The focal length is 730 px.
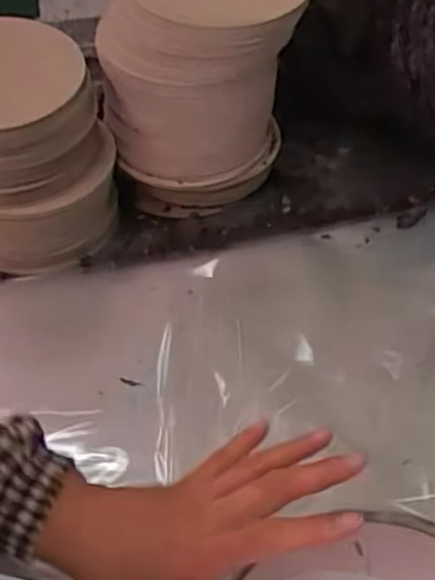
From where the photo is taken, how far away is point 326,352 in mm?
570

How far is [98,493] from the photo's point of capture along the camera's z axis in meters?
0.40

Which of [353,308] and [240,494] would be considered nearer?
[240,494]

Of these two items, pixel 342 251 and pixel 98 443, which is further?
pixel 342 251

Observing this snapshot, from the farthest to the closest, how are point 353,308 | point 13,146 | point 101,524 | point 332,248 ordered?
point 332,248, point 353,308, point 13,146, point 101,524

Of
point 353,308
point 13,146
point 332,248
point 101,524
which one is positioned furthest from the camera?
point 332,248

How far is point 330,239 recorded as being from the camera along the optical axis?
0.70 metres

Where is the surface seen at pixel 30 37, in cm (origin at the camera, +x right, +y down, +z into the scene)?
(-15.9, -21.5, 62.0)

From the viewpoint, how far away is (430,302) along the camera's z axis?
2.114ft

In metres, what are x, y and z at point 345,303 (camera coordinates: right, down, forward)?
(0.107, 0.012, 0.620)

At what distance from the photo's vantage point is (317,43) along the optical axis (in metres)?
0.76

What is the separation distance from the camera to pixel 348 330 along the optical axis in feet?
1.95

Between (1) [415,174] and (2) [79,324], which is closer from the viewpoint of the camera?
(2) [79,324]

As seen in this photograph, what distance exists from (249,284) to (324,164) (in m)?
0.21

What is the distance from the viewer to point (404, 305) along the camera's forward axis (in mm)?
636

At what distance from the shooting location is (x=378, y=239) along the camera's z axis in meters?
0.70

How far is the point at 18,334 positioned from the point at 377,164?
40.3 centimetres

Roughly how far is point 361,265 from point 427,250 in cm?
7.0

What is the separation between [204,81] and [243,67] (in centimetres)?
3.3

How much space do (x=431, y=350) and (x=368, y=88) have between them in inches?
12.77

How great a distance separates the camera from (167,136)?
640mm

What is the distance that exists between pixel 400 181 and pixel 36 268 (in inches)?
14.50

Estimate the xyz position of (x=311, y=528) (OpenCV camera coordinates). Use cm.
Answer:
(4.7, 11.9, 36.5)
